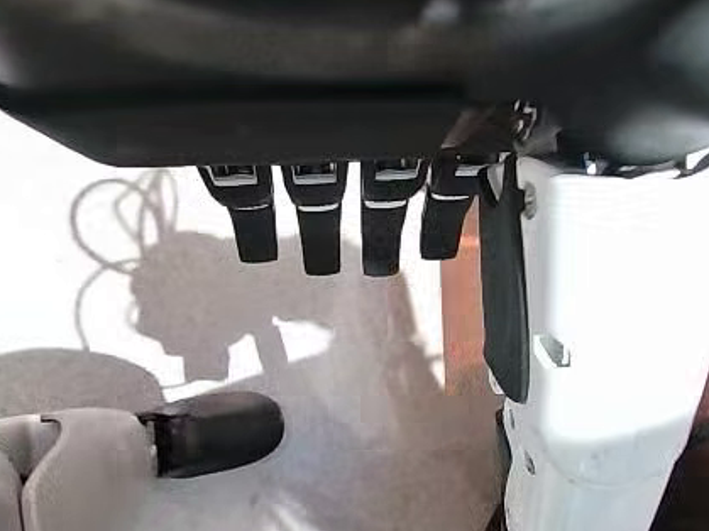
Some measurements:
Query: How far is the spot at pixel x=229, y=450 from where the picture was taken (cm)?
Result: Around 41.7 cm.
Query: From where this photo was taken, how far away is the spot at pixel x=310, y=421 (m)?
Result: Around 0.470 m.
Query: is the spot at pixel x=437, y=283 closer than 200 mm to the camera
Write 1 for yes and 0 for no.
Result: 0
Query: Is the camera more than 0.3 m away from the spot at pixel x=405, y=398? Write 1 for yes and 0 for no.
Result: 1
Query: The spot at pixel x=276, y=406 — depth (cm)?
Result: Around 45.5 cm.
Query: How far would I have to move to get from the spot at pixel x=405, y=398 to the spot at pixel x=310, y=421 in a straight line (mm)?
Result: Around 92 mm.
